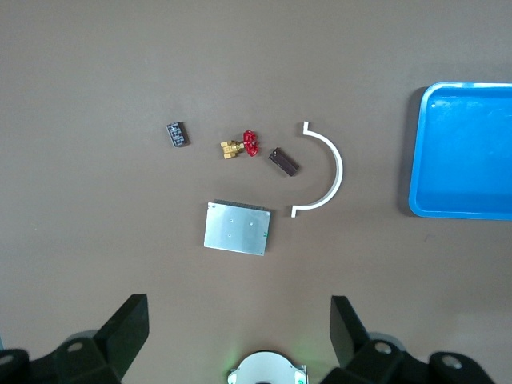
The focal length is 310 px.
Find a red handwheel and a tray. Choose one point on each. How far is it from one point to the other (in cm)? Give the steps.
Red handwheel: pixel (251, 147), depth ≈ 60.8 cm
Tray: pixel (461, 179), depth ≈ 63.8 cm
Difference in the image plane ≈ 43.8 cm
Depth difference = 63.8 - 60.8 = 3.0 cm
Straight-line distance = √(difference in the image plane² + depth difference²) = √(43.8² + 3.0²) = 43.9 cm
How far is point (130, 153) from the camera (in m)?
0.665
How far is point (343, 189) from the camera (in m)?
0.657
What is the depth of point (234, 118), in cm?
64.0
